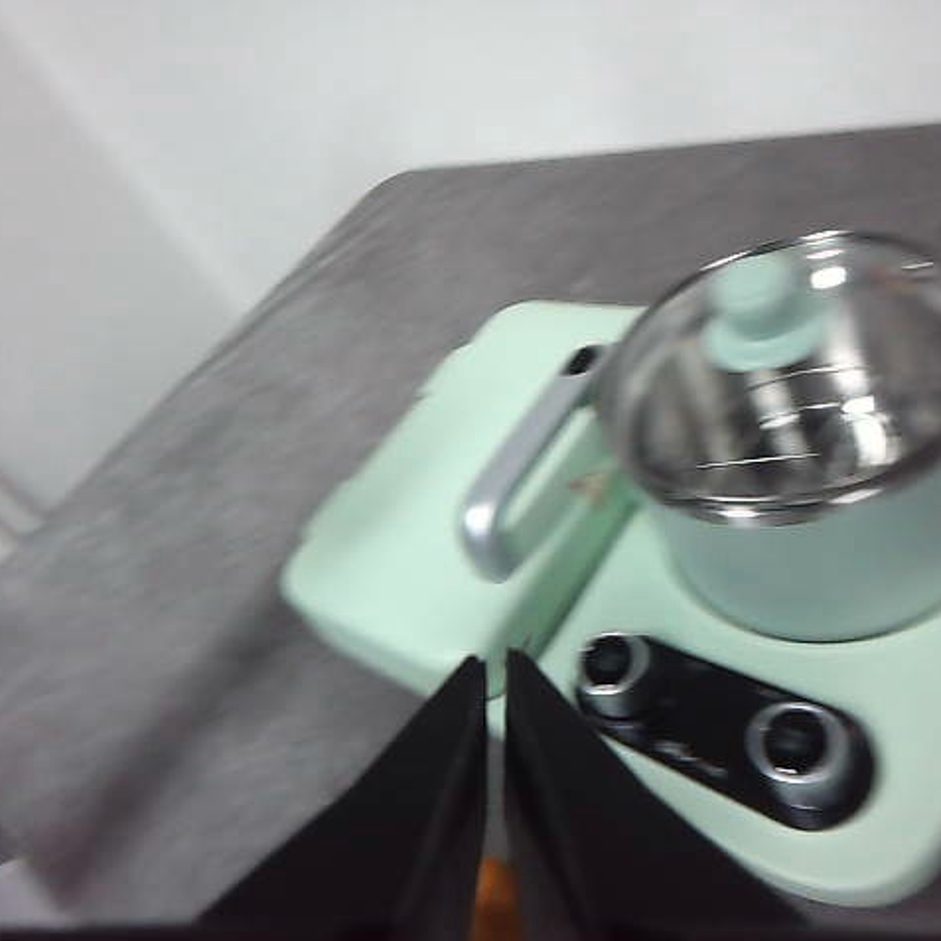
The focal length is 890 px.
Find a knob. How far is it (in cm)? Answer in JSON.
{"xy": [797, 740], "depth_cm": 32.9}
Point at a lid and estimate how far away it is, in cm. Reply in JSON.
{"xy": [815, 365], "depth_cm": 34.2}
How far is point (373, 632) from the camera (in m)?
0.447
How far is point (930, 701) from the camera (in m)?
0.336
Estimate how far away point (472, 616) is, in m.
0.421
